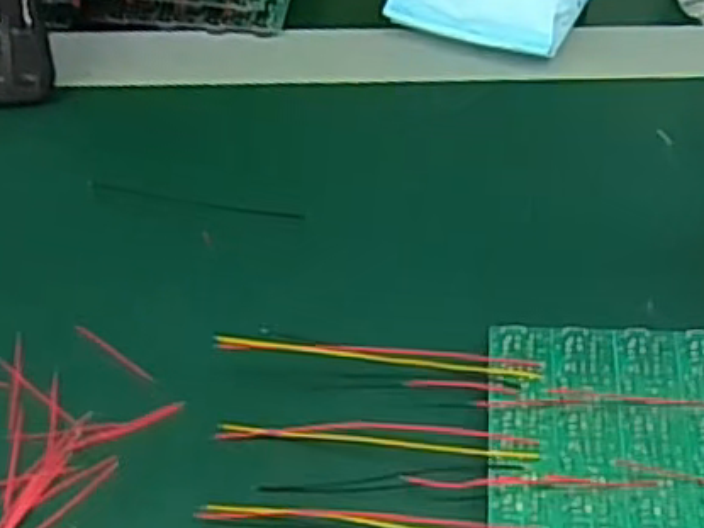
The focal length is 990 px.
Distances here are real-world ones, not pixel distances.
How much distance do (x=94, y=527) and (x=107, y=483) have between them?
1.9cm

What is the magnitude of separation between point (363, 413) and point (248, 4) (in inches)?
9.49

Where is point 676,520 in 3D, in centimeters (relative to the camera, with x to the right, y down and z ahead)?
(12.1, 9.5, 35.4)

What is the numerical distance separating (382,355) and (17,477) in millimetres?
148

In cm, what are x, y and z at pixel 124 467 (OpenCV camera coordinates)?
(-8.7, 8.1, 39.6)

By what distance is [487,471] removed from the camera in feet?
1.22

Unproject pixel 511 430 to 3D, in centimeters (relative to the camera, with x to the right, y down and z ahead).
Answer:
(6.3, 6.5, 38.0)

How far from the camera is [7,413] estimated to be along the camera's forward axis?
41.2cm

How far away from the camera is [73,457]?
1.307ft

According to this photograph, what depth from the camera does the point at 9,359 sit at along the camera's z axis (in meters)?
0.43

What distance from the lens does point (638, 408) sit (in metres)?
0.38

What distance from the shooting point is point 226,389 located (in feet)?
1.36

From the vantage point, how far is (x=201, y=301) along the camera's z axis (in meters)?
0.45

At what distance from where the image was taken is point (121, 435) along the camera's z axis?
15.93 inches

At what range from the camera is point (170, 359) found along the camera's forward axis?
1.403 ft
